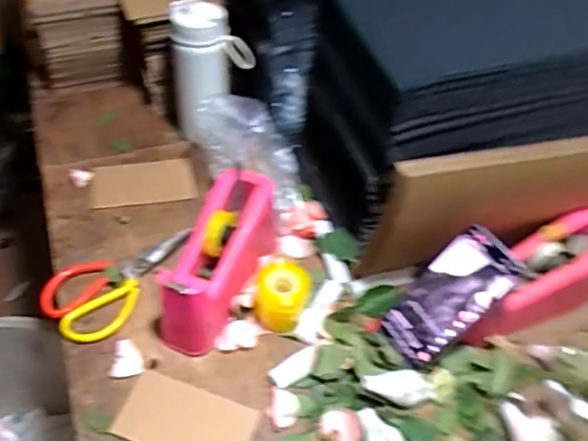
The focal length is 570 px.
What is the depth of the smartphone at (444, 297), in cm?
62.3
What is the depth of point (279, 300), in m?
0.638
